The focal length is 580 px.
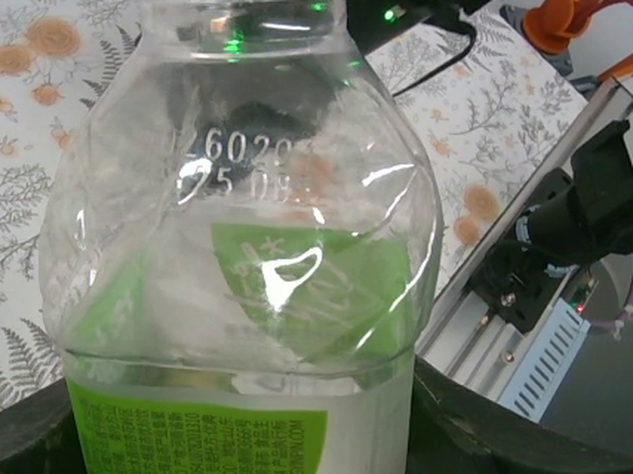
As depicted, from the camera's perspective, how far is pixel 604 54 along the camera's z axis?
76.5 centimetres

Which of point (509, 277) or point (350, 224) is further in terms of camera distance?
point (509, 277)

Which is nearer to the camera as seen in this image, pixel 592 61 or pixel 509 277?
pixel 509 277

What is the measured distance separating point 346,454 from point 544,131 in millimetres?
660

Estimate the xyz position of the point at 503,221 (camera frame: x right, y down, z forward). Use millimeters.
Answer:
(179, -14, 582)

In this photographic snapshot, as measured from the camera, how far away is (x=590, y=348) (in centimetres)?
55.9

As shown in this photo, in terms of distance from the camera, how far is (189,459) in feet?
0.237

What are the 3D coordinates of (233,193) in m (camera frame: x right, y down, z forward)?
(-0.010, -0.005, 0.071)

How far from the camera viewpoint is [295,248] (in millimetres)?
71

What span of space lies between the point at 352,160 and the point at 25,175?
38.6cm

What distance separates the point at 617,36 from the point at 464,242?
0.384 meters

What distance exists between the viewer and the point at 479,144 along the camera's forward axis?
616 mm

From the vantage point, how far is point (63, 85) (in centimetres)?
44.1

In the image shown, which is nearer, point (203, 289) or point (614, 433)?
point (203, 289)

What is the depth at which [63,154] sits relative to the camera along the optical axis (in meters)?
0.416

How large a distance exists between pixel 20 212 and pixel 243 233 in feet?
1.220

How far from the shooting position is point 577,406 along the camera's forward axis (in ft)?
1.714

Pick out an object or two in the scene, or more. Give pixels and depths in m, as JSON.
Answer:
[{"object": "green-label bottle", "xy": [240, 357], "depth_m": 0.068}]
